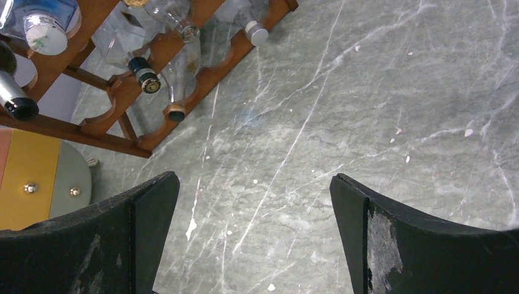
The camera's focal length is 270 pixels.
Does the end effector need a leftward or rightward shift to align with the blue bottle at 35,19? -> Left.
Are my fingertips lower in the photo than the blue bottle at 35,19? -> Yes.
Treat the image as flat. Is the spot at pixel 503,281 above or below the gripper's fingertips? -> Below.
